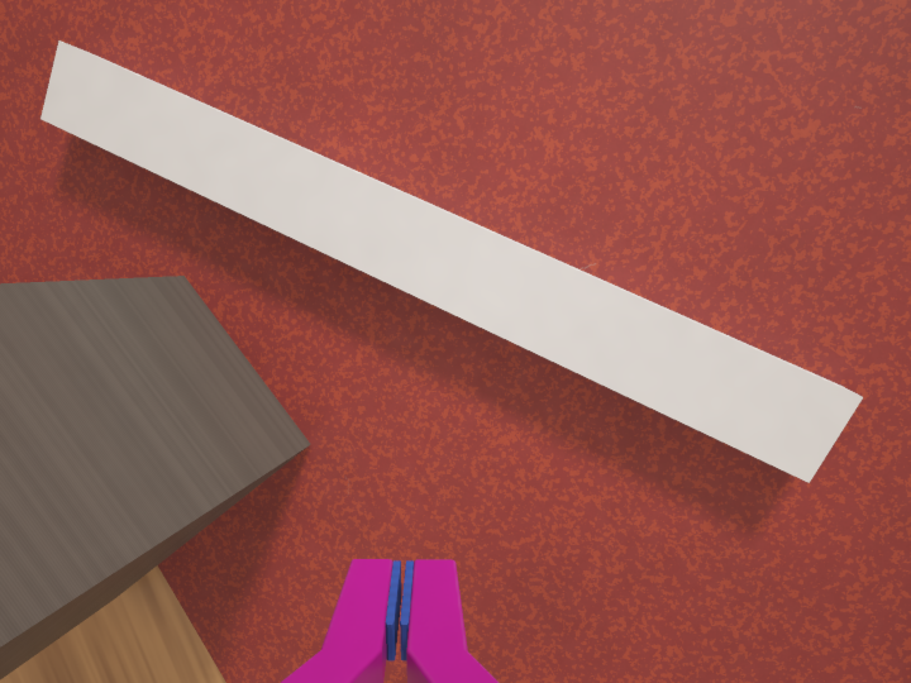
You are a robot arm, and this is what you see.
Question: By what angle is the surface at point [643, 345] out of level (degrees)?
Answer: 0°.

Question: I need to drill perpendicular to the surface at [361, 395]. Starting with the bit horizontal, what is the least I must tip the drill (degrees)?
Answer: 90°.

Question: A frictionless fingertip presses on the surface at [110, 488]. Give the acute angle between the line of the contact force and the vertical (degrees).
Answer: 90°.

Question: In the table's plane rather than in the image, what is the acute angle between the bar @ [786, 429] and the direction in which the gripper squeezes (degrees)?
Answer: 23°.

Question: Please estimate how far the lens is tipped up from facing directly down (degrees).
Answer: 16°.

